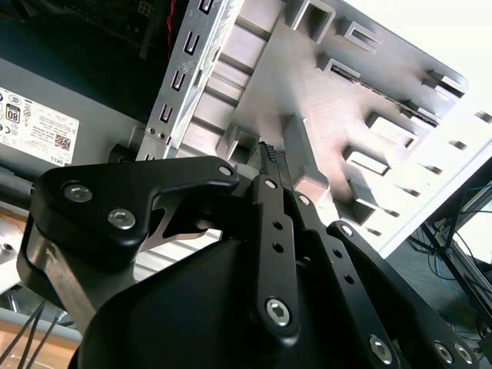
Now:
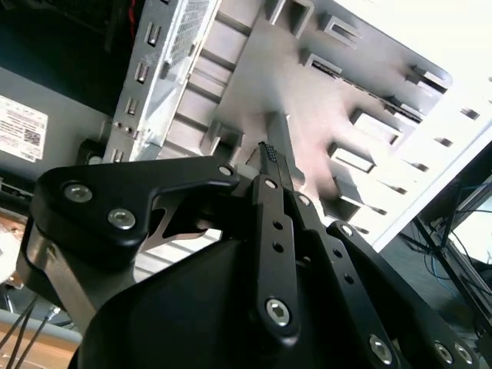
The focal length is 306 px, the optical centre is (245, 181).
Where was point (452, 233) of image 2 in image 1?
[456, 233]
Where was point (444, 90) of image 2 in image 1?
[461, 94]
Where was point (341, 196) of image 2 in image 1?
[356, 198]
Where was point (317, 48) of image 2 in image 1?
[335, 52]
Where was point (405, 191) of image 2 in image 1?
[418, 194]
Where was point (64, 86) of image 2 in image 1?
[95, 92]
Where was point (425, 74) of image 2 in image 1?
[442, 79]
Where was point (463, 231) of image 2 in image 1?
[468, 231]
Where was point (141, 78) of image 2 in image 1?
[177, 86]
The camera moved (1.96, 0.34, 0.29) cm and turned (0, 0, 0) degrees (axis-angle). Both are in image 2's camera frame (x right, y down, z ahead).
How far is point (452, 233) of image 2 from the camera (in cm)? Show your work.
In image 1: (456, 233)
Lens distortion: small
With the camera's turn undone = (456, 233) rotated by (0, 0, 0) degrees = (456, 233)
Disparity in x = 456 - 452 = 4 px, too small to triangulate
Depth ≈ 122.8 cm
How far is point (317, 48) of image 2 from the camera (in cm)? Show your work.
In image 1: (335, 52)
Lens distortion: small
With the camera's turn undone = (335, 52) rotated by (0, 0, 0) degrees = (335, 52)
Disparity in x = 335 - 317 = 18 px
Pixels from centre = 335 - 245 = 90 px
Depth = (focal length · move right - pixels from centre · move ahead) / disparity = (306 · 1.96 - 90 · 0.29) / 18 = (599.76 - 26.1) / 18 = 573.66 / 18 = 31.9 cm
